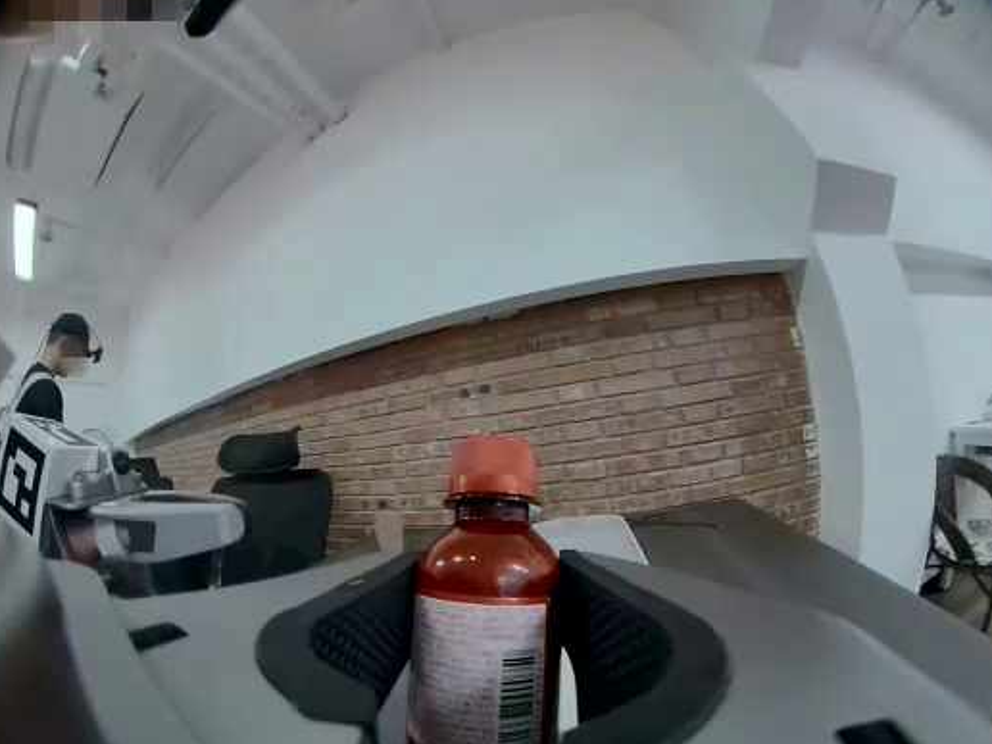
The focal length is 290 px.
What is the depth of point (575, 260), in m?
0.743
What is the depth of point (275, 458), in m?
0.844
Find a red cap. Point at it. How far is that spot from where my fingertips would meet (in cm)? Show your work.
Where the fingertips would meet: at (477, 546), depth: about 10.7 cm
Red cap: at (487, 466), depth: about 9.0 cm
Forward = object depth - fingertip depth = 9.0 - 10.7 = -1.7 cm
Right of the fingertips: about 0.4 cm
Down from the fingertips: about -3.6 cm
Distance = sqrt(forward^2 + right^2 + down^2) = sqrt((-1.7)^2 + 0.4^2 + (-3.6)^2) = 4.0 cm
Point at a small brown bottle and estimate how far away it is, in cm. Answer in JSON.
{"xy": [479, 616], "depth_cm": 6.9}
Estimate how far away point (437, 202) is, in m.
0.869
